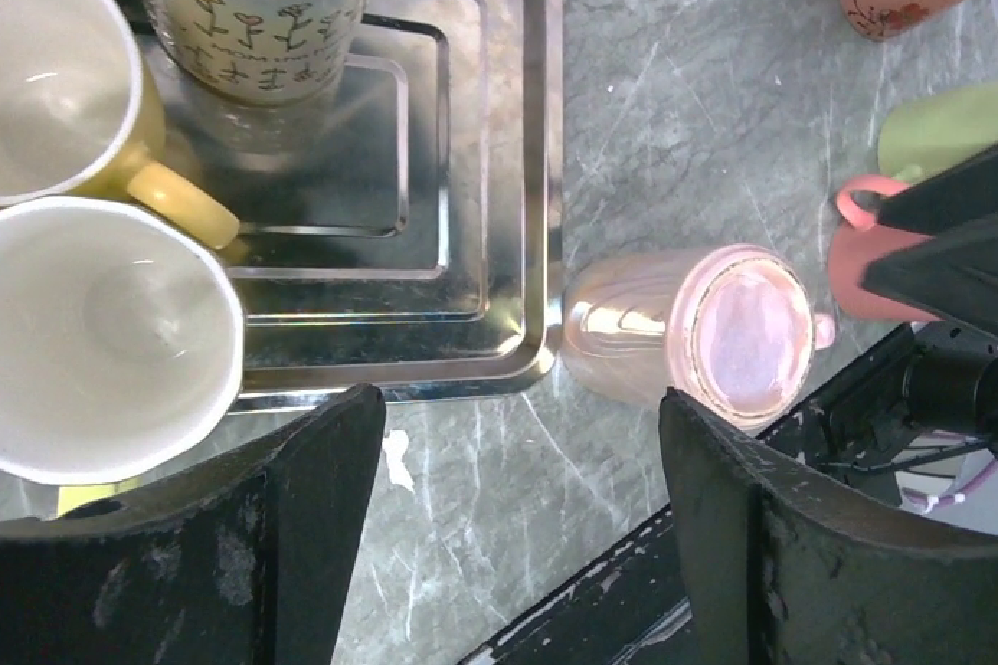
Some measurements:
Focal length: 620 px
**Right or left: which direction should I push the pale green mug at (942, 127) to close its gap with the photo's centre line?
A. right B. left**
B. left

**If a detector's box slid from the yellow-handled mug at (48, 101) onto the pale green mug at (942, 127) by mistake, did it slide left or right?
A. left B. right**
B. right

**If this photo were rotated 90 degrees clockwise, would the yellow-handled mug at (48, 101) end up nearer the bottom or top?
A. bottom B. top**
B. top

